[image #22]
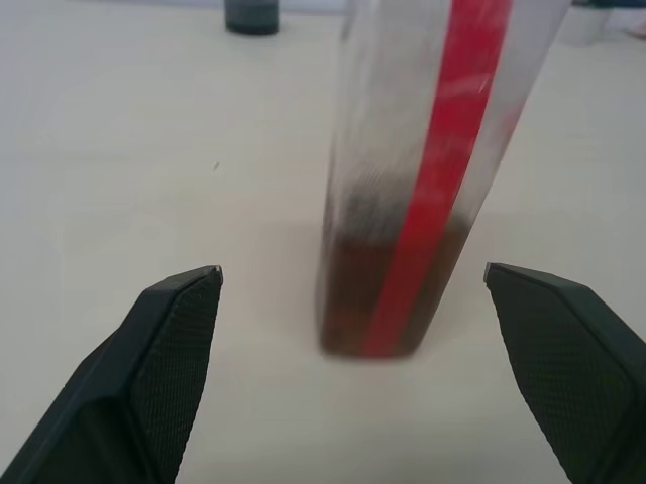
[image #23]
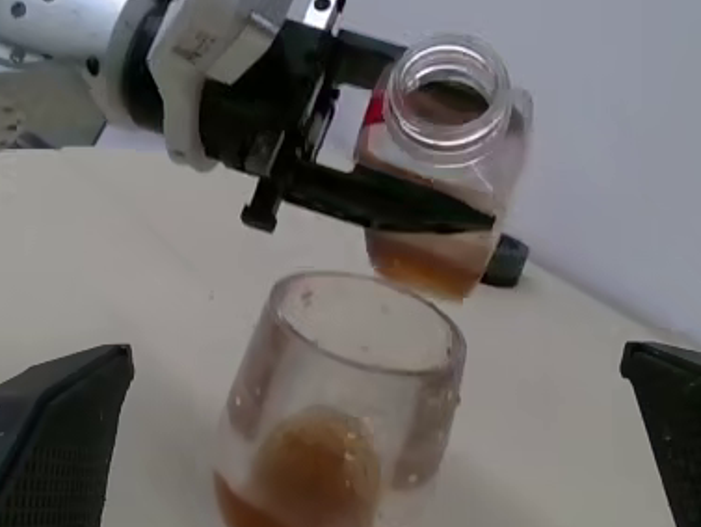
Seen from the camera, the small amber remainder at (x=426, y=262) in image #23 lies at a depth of 11in.
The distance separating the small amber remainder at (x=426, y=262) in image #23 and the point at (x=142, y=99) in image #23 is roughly 5in.
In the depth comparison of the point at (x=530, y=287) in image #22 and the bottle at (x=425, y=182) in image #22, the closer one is the point at (x=530, y=287) in image #22.
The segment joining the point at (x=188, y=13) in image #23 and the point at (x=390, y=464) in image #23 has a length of 5in.
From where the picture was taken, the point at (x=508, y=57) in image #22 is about 4in away.
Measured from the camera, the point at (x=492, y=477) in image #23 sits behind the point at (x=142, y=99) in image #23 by 7in.
